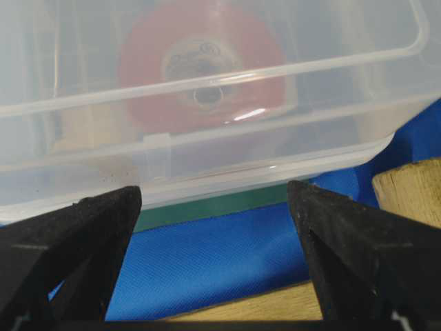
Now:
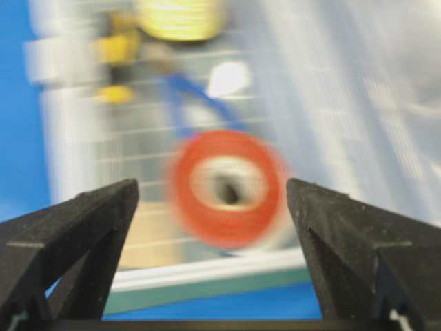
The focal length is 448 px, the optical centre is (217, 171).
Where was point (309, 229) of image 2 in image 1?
on the gripper
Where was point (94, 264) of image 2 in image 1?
on the gripper
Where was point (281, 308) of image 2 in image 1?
[281, 246]
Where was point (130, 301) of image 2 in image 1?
hidden
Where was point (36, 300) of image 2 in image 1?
on the gripper
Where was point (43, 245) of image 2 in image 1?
on the gripper
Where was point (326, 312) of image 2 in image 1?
on the gripper
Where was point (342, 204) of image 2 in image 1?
on the gripper
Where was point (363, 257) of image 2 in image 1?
on the gripper
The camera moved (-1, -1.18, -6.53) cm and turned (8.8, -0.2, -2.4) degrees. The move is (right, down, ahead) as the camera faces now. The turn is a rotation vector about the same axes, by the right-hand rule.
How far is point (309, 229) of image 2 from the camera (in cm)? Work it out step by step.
Same point in image 1: it moves with the camera, so can't triangulate
Depth by eye ≈ 13.4 cm
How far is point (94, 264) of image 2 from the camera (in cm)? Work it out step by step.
Same point in image 1: it moves with the camera, so can't triangulate
Depth by eye ≈ 12.7 cm
